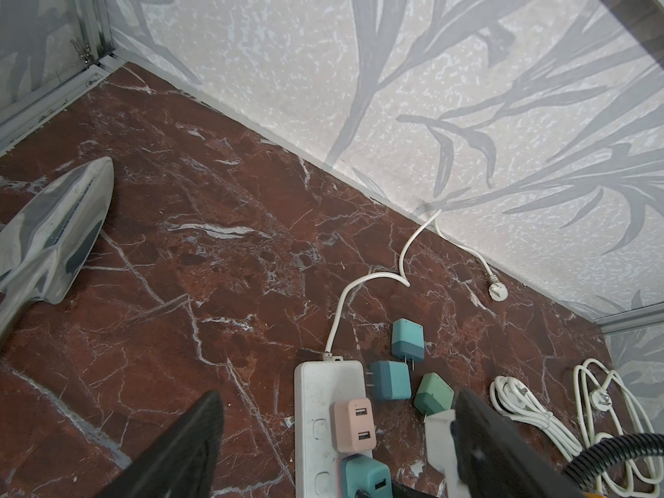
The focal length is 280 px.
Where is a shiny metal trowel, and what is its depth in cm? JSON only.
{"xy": [29, 265], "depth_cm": 25.2}
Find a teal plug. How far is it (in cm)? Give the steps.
Pixel: (363, 472)
Edges: (340, 476), (390, 476)
Size in pixels = 390 − 340 = 50 px
Physical size ≈ 4.4 cm
Distance = focal length × physical size / size in pixels = 280 × 4.4 / 50 = 24.6 cm
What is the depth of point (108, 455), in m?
0.233
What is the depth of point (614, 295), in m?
0.667
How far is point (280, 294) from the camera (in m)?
0.361
